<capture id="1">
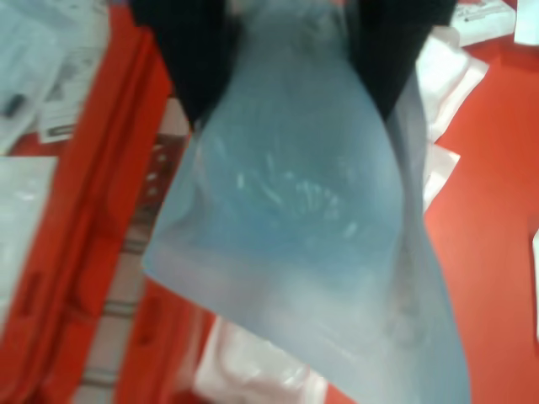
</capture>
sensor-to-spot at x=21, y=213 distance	317 millimeters
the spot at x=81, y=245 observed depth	256 millimeters
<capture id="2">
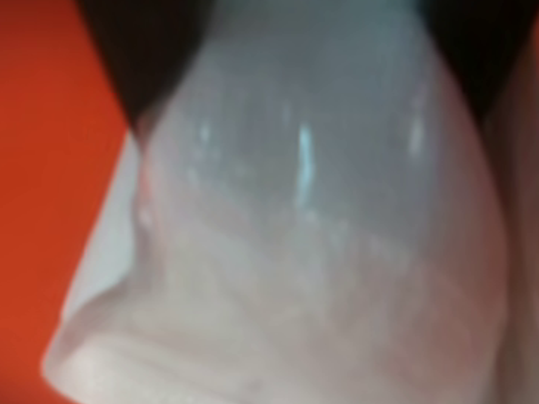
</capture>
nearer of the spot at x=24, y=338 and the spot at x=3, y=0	The spot at x=24, y=338
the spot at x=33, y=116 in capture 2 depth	115 millimeters
